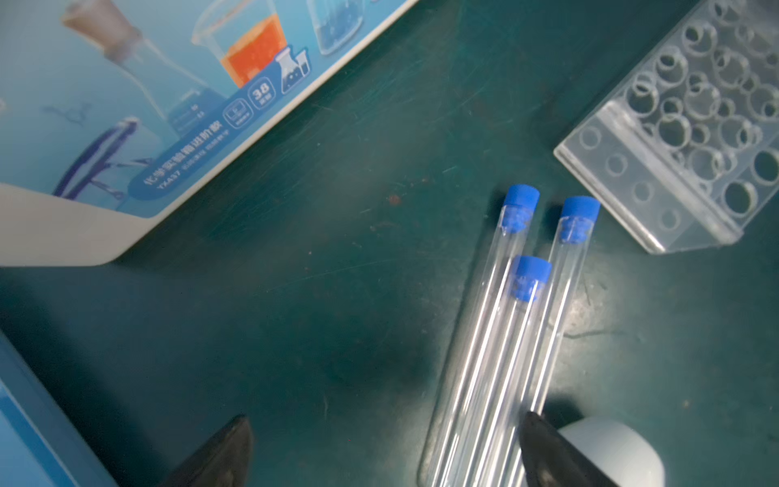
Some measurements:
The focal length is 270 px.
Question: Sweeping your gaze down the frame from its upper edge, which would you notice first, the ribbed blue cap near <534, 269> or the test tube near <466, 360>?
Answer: the ribbed blue cap

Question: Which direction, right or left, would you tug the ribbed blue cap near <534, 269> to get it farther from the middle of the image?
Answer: right

